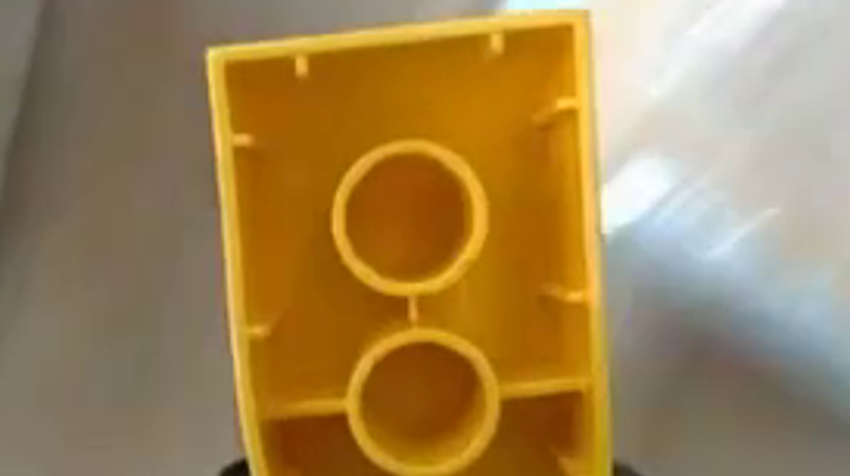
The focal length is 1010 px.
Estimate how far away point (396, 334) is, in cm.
8.3
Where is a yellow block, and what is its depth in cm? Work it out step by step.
Location: (406, 135)
Edge pixels: (241, 405), (604, 376)
Size in pixels = sqrt((604 - 241)^2 + (405 - 376)^2) = 364 px
True size ≈ 3.1 cm
Depth = focal length * true size / size in pixels = 1010 * 3.1 / 364 = 8.6 cm
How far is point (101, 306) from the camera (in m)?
0.15
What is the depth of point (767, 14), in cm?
12.6
